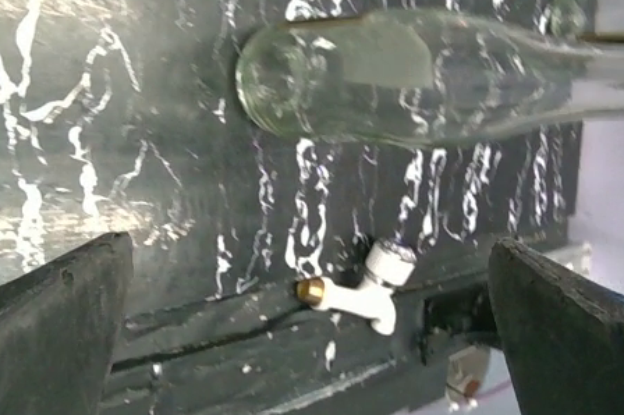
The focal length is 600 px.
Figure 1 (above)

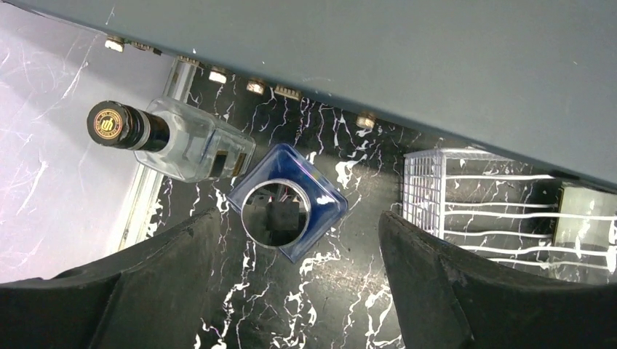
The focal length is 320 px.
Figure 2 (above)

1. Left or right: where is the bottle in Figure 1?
Right
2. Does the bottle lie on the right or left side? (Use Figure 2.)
Left
